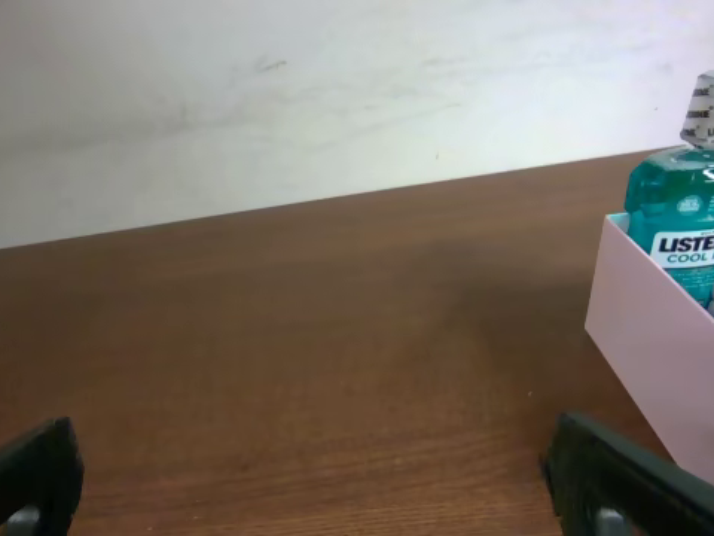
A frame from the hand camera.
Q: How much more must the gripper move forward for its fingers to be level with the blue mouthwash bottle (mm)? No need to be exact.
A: 174 mm.
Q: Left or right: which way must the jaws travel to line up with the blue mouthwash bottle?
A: Right.
